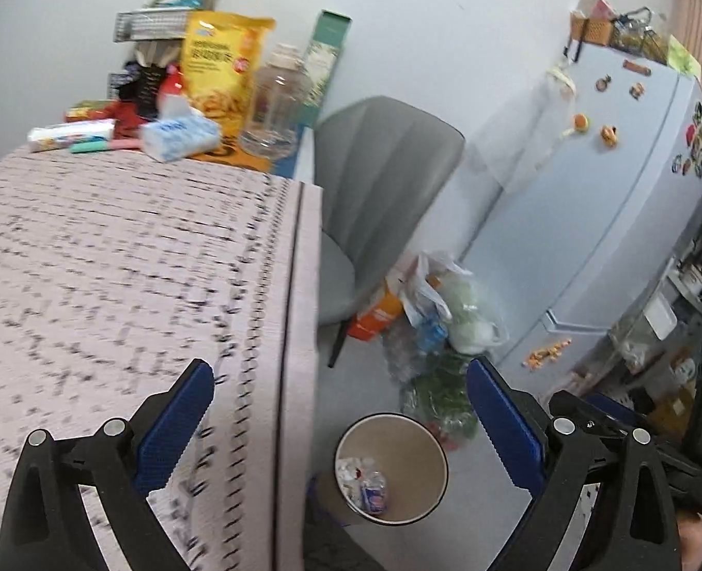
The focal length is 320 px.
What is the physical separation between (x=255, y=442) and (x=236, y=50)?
713mm

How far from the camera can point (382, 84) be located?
84.0 cm

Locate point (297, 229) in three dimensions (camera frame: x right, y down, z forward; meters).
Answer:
(-0.075, -0.079, 0.436)

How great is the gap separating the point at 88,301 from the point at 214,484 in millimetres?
210

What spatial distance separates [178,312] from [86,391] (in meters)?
0.119

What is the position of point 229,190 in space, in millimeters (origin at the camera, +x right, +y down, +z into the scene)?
(-188, -146, 451)

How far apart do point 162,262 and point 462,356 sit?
0.919 metres

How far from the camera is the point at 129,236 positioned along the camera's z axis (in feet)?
1.015

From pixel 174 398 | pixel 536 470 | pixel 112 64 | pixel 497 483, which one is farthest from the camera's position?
pixel 497 483

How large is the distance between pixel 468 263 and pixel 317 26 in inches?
40.70

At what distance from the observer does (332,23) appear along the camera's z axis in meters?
0.642

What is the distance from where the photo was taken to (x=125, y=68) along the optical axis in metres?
0.610

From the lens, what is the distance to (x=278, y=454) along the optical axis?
0.212 metres

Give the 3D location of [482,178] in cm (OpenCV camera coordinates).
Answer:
(49.9, -39.8, 108.0)

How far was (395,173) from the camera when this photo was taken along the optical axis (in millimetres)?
795

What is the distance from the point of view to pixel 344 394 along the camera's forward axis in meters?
1.111

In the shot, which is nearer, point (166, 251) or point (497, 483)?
point (166, 251)

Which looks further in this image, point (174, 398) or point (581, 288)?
point (581, 288)

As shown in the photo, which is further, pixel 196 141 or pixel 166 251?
pixel 196 141

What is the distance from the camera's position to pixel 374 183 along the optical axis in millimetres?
868

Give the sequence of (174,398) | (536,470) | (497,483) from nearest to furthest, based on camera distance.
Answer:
1. (536,470)
2. (174,398)
3. (497,483)

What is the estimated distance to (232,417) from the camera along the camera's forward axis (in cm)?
22.0

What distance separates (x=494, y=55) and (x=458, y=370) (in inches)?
41.23
